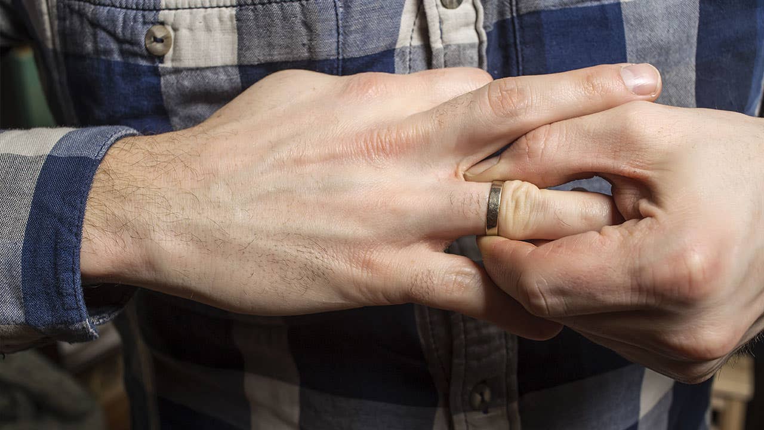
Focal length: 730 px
Measured in 3D, the distance from the shirt cuff seen at column 65, row 239 to the gold ring seen at column 493, row 208 is 16.9 cm.
The scene depth at the surface at column 443, row 218 is 27.7 cm.
Looking through the camera, the gold ring seen at column 493, row 208 is about 27.4 cm away.
The camera sees the shirt cuff seen at column 65, row 239 at a depth of 28.9 cm.
The camera sees the surface at column 229, row 218 at a depth of 28.9 cm.
